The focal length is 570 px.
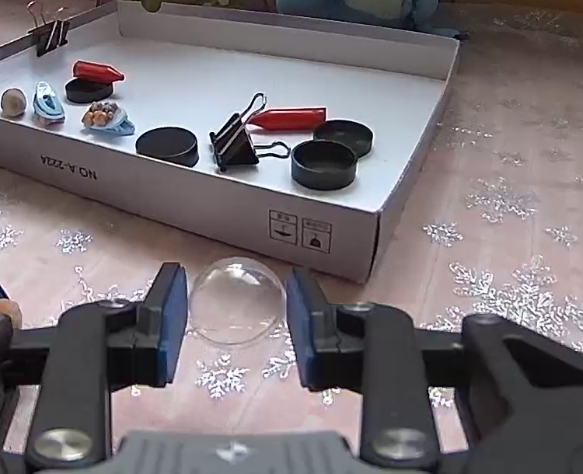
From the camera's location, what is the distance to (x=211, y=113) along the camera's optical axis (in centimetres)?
35.0

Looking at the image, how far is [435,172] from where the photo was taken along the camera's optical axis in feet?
0.994

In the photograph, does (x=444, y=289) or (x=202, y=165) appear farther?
(x=202, y=165)

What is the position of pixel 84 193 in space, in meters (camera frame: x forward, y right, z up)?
(0.271, -0.101, 0.020)

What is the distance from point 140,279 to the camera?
23.3 cm

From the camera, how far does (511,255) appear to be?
0.815 ft

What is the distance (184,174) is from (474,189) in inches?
5.85

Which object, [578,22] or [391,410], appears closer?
[391,410]

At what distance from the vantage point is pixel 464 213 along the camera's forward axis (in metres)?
0.274

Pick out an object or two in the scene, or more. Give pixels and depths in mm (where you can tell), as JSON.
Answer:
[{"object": "clear ball", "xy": [236, 301]}, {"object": "grey box", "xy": [157, 189], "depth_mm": 248}]

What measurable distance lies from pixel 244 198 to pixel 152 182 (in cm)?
4.5

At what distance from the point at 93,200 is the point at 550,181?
0.787 feet

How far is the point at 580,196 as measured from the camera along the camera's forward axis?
28.2 cm

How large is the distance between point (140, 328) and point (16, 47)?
36.1cm

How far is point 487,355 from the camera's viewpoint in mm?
83

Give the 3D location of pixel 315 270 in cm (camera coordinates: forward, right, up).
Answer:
(23.9, 1.0, -1.4)

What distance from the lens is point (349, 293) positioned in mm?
232
